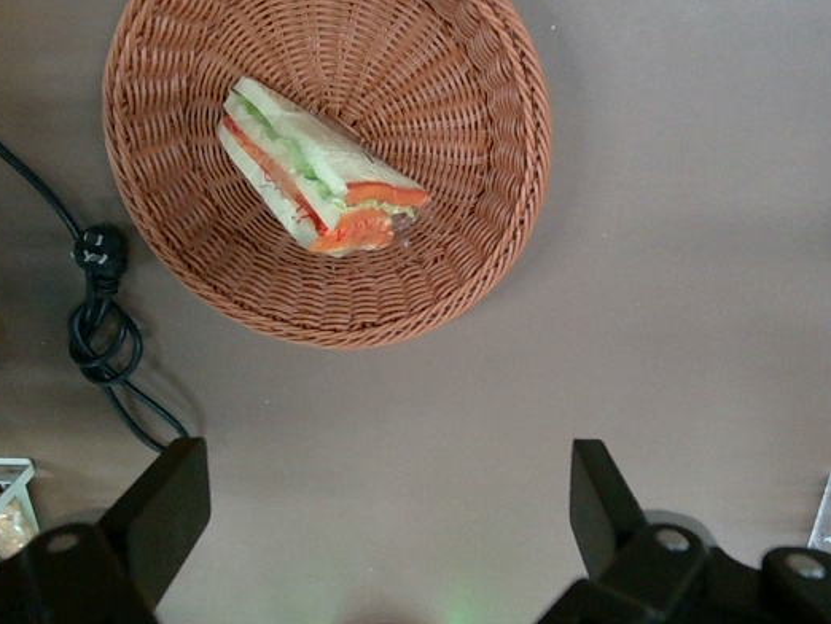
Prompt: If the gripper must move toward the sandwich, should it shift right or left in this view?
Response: Left.

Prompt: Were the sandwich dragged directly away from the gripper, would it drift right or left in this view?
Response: Left.

